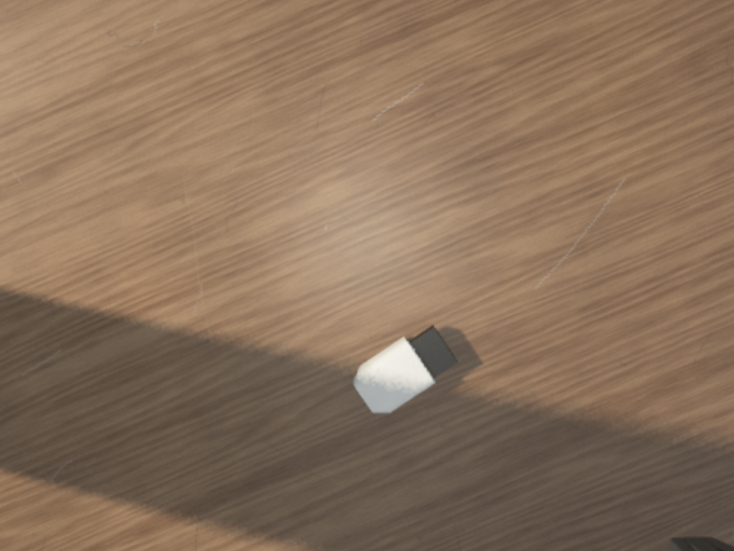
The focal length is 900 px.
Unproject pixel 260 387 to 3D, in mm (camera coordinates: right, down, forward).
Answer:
(-46, 48, 387)

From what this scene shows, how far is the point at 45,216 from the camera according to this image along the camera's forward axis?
37.7 cm

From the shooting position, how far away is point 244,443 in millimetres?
390

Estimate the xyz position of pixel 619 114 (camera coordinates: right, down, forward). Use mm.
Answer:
(106, -68, 379)

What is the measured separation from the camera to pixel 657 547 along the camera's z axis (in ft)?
1.310

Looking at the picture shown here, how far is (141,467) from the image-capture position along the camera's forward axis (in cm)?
39.0

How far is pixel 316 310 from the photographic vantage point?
38.4 cm

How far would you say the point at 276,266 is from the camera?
1.253ft

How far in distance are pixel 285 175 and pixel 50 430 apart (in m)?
0.150

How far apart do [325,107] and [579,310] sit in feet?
0.456

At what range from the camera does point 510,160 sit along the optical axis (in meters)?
0.380

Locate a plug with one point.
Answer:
(403,371)

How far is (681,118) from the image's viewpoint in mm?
380
